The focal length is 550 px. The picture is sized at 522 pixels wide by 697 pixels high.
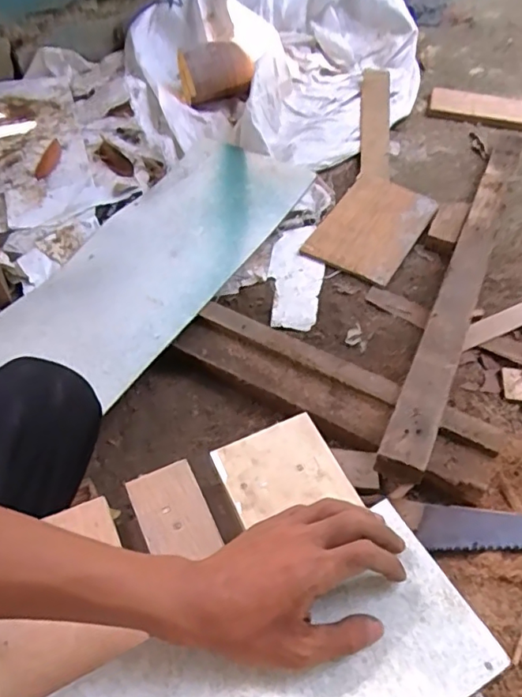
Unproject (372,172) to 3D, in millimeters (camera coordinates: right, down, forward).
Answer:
(239, -378, 1190)

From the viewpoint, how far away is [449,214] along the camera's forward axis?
1.083 metres

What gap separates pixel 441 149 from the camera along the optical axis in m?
1.259

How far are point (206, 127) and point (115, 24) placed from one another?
47.9cm

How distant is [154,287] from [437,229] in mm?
545

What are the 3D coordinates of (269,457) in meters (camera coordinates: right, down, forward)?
(0.008, 0.099, 0.496)

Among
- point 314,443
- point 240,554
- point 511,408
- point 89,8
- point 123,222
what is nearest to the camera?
point 240,554

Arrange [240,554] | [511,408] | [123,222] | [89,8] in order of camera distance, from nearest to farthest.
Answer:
1. [240,554]
2. [511,408]
3. [123,222]
4. [89,8]

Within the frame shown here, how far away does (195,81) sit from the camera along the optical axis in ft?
4.138

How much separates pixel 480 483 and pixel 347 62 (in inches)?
43.27

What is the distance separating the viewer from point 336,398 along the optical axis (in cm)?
80.2

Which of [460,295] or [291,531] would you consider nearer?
[291,531]

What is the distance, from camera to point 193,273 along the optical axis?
975 millimetres

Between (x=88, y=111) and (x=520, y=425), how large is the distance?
1.199m

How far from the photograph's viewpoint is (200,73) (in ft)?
4.094

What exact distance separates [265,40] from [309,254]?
2.263 ft

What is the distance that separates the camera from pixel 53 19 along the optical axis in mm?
1359

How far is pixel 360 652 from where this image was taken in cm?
36.4

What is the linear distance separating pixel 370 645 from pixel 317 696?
48 mm

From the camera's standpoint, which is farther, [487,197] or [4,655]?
[487,197]

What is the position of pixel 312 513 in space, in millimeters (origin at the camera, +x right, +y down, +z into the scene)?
(36, 117, 388)

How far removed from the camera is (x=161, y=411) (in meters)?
0.838

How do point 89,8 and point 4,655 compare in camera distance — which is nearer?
point 4,655
